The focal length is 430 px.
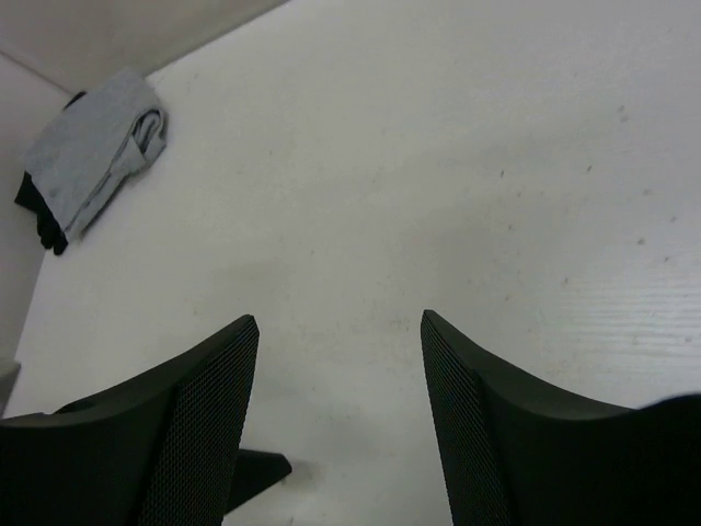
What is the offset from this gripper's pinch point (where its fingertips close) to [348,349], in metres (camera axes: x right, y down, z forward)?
(0.002, 0.041, 0.169)

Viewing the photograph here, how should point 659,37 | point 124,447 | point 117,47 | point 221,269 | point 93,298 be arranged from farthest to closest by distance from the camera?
1. point 117,47
2. point 93,298
3. point 221,269
4. point 659,37
5. point 124,447

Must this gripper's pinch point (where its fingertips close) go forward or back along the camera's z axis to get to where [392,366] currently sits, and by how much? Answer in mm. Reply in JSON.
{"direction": "forward", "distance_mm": 147}

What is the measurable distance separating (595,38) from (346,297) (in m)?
0.246

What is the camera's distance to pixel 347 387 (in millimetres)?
310

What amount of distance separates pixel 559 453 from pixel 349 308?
280mm

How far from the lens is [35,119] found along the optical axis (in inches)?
28.56

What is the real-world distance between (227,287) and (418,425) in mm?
225

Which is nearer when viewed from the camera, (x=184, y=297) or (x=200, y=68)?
(x=184, y=297)

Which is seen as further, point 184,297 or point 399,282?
point 184,297

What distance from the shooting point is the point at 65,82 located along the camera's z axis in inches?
29.37

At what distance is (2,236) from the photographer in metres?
0.672

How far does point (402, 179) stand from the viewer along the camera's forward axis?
13.19 inches

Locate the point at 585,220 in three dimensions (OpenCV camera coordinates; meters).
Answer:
(0.139, -0.027, 0.256)

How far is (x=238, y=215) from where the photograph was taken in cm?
43.0

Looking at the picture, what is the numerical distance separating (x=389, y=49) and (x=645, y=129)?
0.222 meters

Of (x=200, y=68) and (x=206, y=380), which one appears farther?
(x=200, y=68)

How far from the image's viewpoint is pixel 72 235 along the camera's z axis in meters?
0.586

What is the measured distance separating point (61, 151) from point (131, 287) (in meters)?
0.263

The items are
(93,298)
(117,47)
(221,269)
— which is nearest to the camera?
(221,269)

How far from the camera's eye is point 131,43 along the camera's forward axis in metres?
0.637

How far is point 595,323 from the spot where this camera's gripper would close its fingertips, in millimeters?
167

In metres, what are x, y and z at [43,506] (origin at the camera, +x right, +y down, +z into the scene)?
(-0.038, 0.029, 0.052)

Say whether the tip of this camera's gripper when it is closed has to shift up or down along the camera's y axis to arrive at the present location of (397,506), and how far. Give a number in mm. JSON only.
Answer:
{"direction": "down", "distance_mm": 131}

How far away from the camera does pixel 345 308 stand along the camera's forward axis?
330 millimetres

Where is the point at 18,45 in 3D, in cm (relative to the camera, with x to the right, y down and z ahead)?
(-52.5, -34.8, 67.0)

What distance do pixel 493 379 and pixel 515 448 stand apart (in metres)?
0.026
